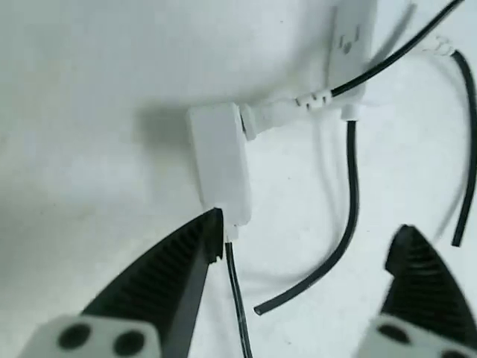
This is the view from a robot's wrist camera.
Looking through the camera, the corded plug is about 6.5 inches away.
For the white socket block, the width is 1.0 inches.
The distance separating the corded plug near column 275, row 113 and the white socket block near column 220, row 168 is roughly 1.5 inches.
